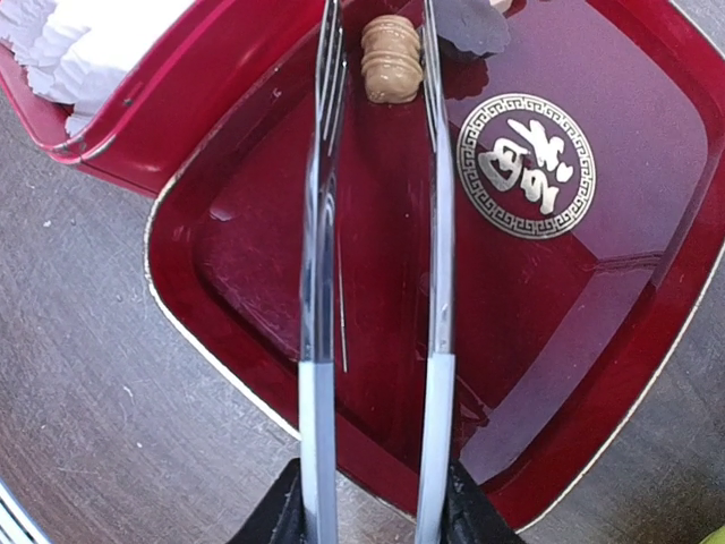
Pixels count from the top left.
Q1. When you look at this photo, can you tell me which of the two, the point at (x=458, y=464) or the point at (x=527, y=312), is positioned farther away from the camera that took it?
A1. point at (x=527, y=312)

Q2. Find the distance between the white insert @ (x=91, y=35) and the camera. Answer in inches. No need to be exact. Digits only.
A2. 4

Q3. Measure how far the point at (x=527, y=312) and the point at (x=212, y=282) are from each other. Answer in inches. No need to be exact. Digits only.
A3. 4

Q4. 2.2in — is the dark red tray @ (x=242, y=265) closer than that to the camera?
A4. No

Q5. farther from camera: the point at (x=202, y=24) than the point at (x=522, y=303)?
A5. No

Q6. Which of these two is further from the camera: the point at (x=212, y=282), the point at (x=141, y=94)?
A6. point at (x=212, y=282)

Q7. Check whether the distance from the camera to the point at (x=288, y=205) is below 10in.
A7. Yes

